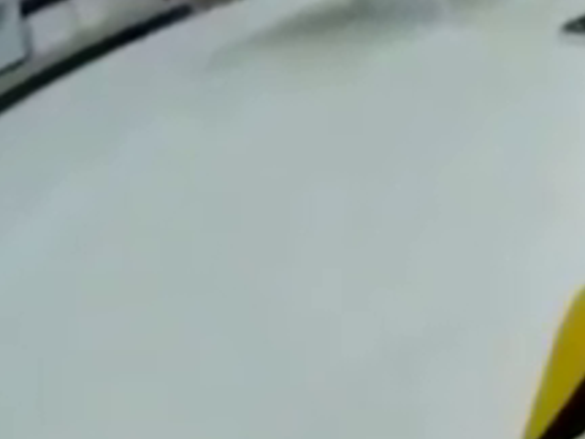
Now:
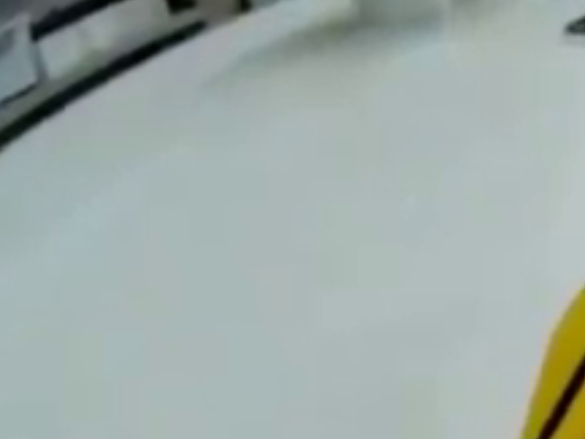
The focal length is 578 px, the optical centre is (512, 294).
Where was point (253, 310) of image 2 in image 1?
[245, 291]
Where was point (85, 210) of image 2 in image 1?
[72, 185]
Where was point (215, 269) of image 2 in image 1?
[206, 249]
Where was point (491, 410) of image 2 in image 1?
[492, 400]
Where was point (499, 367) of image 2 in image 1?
[500, 357]
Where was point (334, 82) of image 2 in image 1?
[329, 69]
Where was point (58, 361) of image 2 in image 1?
[40, 338]
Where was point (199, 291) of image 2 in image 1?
[188, 270]
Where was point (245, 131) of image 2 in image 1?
[238, 113]
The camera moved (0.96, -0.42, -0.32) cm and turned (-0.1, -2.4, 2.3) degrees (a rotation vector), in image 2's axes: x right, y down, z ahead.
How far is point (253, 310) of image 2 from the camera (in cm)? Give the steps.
Match in image 1: (245, 291)
Lens distortion: too large to triangulate
Estimated depth ≈ 24.2 cm
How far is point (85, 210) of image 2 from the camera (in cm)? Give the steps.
Match in image 1: (72, 185)
Lens distortion: too large to triangulate
Estimated depth ≈ 36.3 cm
